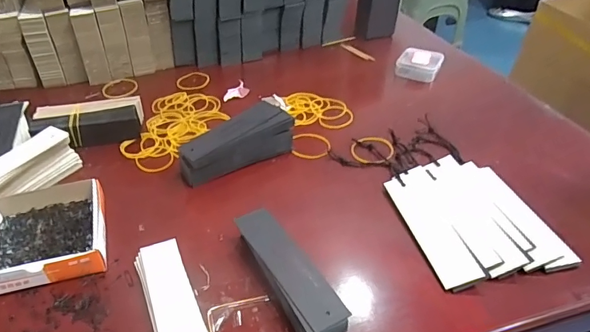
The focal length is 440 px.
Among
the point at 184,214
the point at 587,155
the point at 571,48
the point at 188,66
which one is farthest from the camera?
the point at 571,48

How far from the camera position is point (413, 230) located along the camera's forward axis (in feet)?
1.398

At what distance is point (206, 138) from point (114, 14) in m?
0.264

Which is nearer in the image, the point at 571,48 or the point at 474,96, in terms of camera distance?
the point at 474,96

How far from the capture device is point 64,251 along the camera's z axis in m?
0.385

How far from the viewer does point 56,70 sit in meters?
0.604

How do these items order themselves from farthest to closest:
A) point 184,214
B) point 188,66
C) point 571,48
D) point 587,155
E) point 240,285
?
point 571,48, point 188,66, point 587,155, point 184,214, point 240,285

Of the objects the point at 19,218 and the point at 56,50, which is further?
the point at 56,50

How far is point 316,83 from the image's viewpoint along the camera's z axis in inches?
29.14

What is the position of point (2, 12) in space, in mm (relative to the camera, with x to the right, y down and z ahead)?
(-403, -211, 556)

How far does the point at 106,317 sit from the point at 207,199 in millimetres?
156

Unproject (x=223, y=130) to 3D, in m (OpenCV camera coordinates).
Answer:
(-0.080, -0.039, 0.477)

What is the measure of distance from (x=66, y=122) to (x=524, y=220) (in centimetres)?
48.8

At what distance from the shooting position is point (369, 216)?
44.0 cm

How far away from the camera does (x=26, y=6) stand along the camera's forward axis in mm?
586

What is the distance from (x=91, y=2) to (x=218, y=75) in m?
0.209

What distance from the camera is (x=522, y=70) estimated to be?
5.592 feet

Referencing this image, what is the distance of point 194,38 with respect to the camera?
2.108 feet

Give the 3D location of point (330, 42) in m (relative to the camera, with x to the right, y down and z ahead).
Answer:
(0.052, -0.196, 0.723)

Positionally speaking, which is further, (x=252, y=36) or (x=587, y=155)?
(x=252, y=36)

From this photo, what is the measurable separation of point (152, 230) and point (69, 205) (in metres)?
0.099

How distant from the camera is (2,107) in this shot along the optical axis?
0.541m

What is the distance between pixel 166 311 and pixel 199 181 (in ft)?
0.532
